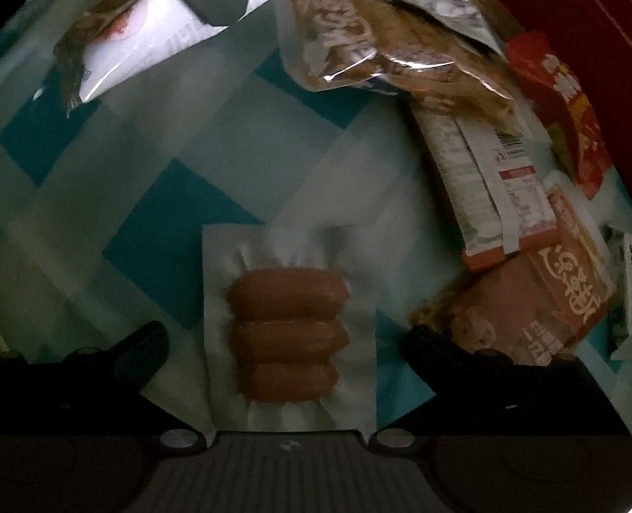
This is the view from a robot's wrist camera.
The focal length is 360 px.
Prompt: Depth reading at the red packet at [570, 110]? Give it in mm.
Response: 164

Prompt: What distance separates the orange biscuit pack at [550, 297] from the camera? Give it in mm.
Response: 150

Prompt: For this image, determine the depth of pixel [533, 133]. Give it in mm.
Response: 167

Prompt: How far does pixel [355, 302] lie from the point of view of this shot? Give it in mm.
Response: 145

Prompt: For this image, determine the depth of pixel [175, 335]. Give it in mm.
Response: 133

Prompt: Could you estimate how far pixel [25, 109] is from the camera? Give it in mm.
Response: 132

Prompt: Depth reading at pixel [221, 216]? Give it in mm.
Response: 142

